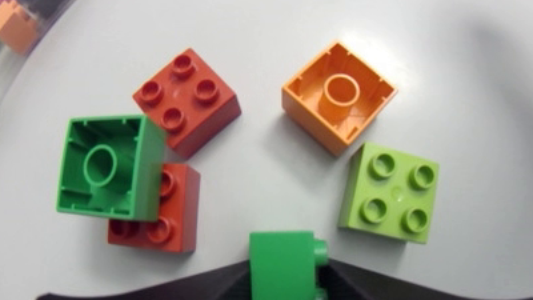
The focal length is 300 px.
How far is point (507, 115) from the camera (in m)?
0.131
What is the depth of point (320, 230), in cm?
12.0
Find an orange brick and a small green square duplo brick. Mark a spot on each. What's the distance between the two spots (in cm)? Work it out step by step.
Orange brick: pixel (336, 94), depth ~ 11.3 cm
Small green square duplo brick: pixel (120, 139), depth ~ 9.0 cm
Gap in the image plane ~ 7.8 cm
Depth gap = 11.3 - 9.0 = 2.3 cm
Distance = sqrt(gap in the image plane**2 + depth gap**2) = sqrt(7.8**2 + 2.3**2) = 8.1 cm
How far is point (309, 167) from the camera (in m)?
0.123
